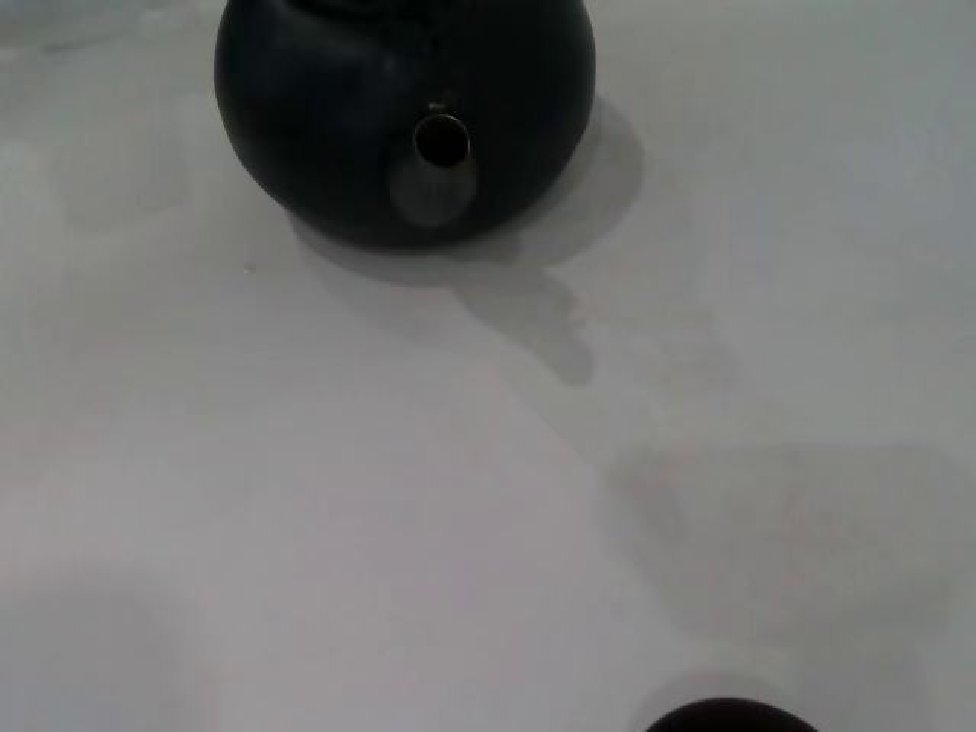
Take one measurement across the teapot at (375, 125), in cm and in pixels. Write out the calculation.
Physical span ≈ 12.3 cm
Edges: (224, 125), (586, 125)
Apparent span = 586 - 224 = 362 px
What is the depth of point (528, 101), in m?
0.293
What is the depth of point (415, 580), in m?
0.256
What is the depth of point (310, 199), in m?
0.305
